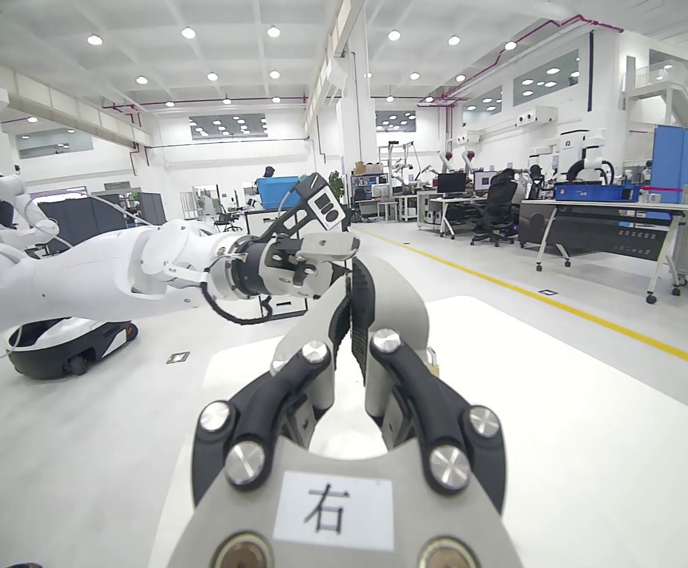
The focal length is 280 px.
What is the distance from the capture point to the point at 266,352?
0.542 meters

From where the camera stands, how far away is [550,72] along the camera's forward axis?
495.9cm

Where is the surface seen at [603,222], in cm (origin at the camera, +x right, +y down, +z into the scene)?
(224.5, -52.5, 228.7)

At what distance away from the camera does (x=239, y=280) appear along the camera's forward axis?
0.286m

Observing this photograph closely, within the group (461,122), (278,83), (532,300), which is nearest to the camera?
(532,300)

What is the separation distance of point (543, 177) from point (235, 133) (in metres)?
6.072

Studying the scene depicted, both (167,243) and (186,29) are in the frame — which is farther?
(186,29)

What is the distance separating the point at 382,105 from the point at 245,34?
323.0 centimetres

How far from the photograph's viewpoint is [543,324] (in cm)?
181.1

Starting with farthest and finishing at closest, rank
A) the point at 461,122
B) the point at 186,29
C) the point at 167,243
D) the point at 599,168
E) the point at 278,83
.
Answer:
the point at 461,122 > the point at 278,83 > the point at 186,29 > the point at 599,168 > the point at 167,243

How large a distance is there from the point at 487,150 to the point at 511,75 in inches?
61.51

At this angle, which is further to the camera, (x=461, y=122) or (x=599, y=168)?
(x=461, y=122)

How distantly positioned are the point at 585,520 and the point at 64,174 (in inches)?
331.64

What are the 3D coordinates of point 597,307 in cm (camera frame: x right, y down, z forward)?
(180.3, 16.9, 191.0)

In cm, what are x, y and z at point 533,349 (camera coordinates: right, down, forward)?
(30.7, 10.5, 44.4)

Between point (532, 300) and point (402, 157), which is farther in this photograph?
point (402, 157)

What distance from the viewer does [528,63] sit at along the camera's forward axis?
5.220 meters

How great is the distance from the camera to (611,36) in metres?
3.965

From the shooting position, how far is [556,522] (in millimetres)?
216

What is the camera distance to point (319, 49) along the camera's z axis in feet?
14.833

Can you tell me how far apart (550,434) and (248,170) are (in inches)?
272.54

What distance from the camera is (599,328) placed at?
1.671 m

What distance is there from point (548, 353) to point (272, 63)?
20.304 feet
